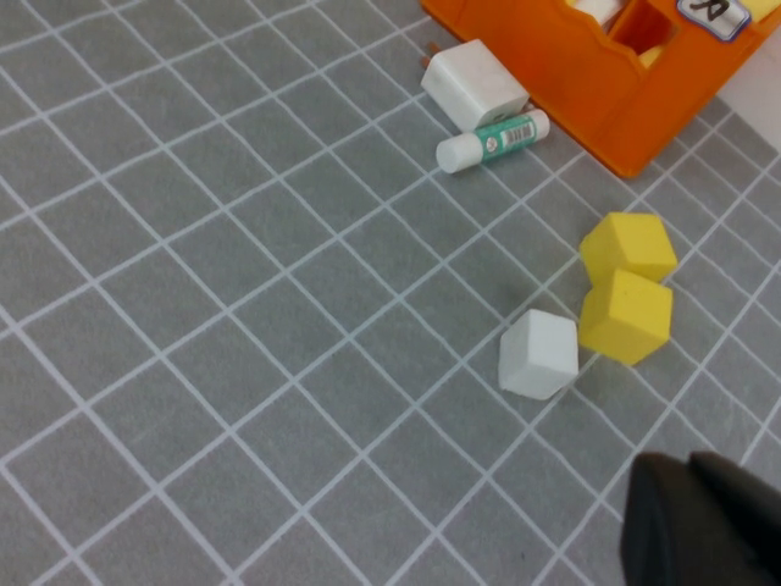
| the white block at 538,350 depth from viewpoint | 35.7 centimetres. |
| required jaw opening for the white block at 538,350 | 3.9 centimetres. |
